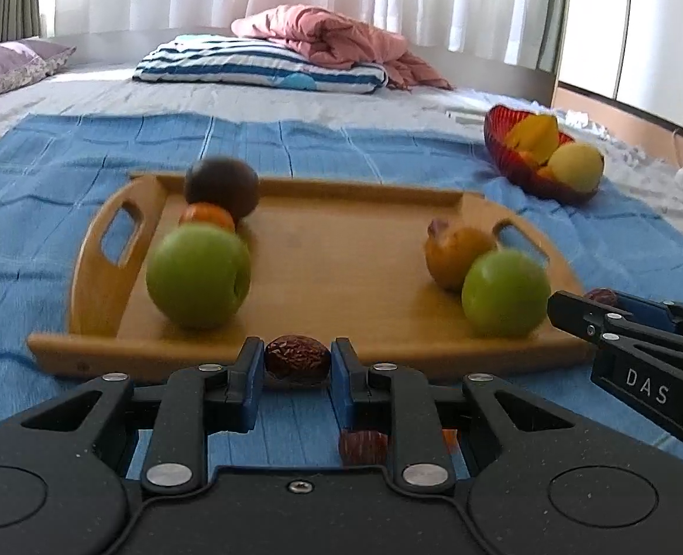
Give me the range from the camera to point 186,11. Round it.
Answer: It's about 134 cm away.
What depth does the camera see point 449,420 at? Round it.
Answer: Estimated at 10 cm.
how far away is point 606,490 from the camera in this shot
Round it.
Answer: Depth: 5 cm.
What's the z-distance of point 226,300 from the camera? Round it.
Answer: I'd say 23 cm.
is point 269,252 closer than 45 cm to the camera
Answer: yes
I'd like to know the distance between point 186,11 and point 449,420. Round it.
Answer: That's roughly 172 cm.
